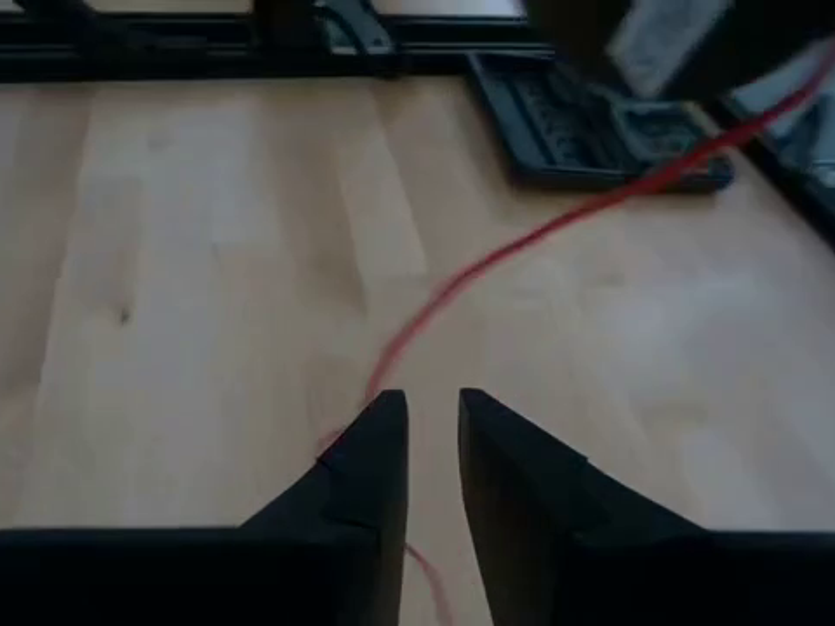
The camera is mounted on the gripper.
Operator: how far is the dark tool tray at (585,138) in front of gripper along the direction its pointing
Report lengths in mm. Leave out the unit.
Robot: 360
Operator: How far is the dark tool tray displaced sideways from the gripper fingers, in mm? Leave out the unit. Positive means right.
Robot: +147
